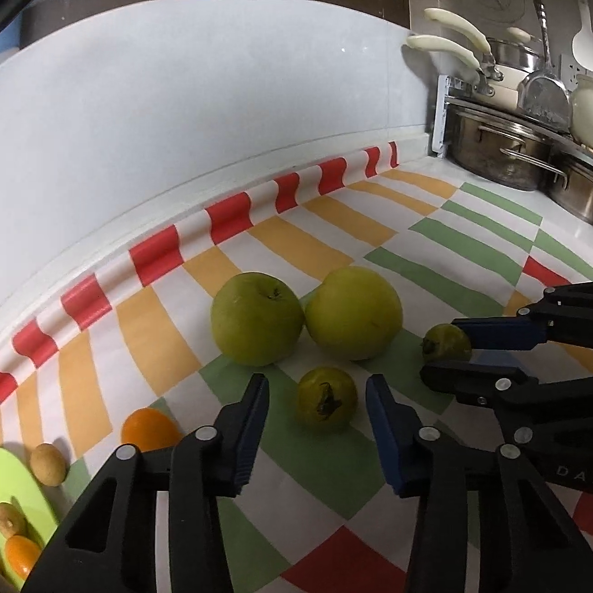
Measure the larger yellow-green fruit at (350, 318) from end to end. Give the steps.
Real size ≈ 4.7 cm
Opposite edges: (326, 351), (382, 277)
Apparent size = √((382 − 326)² + (351 − 277)²) = 93 px
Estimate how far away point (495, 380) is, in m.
0.101
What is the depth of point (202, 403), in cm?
13.9
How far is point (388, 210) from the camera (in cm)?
27.9
